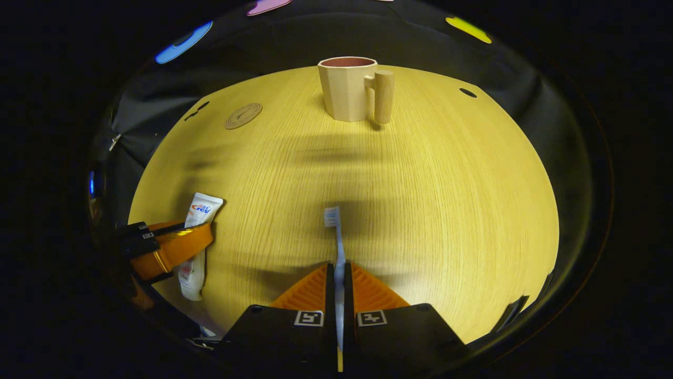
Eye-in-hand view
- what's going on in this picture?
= a wide-angle view of a wood-grain table with a mug, a round coaster, a toothbrush and a tube of toothpaste, with black and orange grippers reaching in from the bottom and left.
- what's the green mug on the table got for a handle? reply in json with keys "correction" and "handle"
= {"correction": "the mug is beige, not green", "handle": "a chunky beige handle on its right side"}
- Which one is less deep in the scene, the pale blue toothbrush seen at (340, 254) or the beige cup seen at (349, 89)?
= pale blue toothbrush
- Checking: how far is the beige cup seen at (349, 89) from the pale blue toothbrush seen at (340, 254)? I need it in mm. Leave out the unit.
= 204
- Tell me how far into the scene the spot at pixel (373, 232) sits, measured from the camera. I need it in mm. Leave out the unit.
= 147
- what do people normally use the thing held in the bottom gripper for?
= it's normally used for brushing teeth.
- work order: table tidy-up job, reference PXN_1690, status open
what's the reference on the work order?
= the work order reference is PXN_1690.
